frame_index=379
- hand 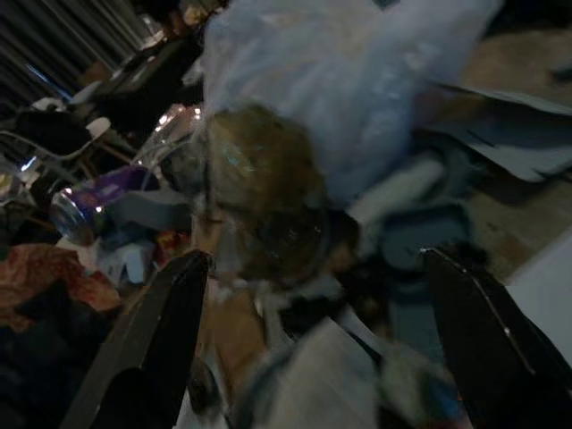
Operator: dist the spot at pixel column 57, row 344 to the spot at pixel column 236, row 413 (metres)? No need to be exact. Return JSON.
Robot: {"value_m": 0.16}
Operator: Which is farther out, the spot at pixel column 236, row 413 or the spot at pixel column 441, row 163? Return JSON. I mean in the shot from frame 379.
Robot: {"value": "spot at pixel column 441, row 163"}
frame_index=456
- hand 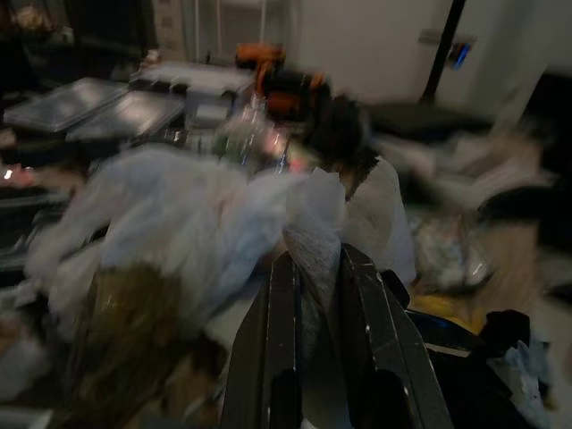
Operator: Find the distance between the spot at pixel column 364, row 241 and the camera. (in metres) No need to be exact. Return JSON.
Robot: {"value_m": 0.11}
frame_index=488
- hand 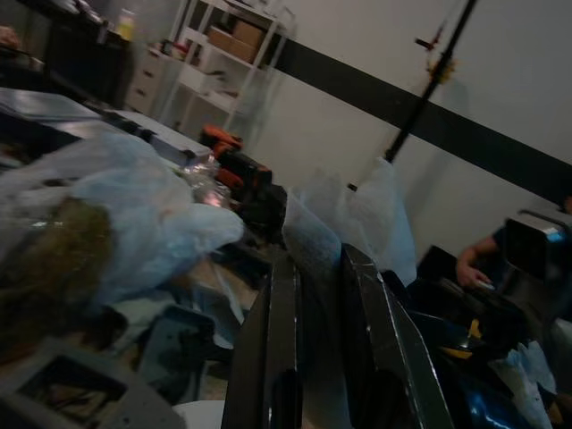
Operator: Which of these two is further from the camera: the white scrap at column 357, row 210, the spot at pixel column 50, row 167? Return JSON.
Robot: {"value": "spot at pixel column 50, row 167"}
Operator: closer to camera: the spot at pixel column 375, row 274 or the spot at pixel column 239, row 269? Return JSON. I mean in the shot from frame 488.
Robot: {"value": "spot at pixel column 375, row 274"}
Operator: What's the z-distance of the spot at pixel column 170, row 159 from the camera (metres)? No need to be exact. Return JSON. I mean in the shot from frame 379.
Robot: {"value_m": 0.41}
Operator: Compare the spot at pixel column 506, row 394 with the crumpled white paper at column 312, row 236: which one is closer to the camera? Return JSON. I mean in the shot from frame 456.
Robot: {"value": "crumpled white paper at column 312, row 236"}
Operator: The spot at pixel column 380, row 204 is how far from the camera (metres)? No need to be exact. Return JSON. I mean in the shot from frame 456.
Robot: {"value_m": 0.12}
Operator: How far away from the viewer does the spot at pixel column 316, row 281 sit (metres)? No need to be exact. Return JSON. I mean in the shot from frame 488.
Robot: {"value_m": 0.09}
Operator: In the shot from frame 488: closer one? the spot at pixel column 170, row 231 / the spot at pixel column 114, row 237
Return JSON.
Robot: {"value": "spot at pixel column 114, row 237"}
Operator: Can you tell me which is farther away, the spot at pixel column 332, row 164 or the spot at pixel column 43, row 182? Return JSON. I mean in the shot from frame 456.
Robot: {"value": "spot at pixel column 332, row 164"}
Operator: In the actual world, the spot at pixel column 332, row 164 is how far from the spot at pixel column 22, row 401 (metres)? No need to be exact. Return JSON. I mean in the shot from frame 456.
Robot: {"value_m": 0.39}
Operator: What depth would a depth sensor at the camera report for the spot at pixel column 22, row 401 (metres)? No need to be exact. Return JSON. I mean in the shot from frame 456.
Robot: {"value_m": 0.20}
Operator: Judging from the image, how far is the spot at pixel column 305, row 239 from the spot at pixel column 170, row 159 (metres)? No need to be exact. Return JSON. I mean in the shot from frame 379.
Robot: {"value_m": 0.23}
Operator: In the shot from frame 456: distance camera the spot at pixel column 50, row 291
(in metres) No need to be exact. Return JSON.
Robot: {"value_m": 0.22}
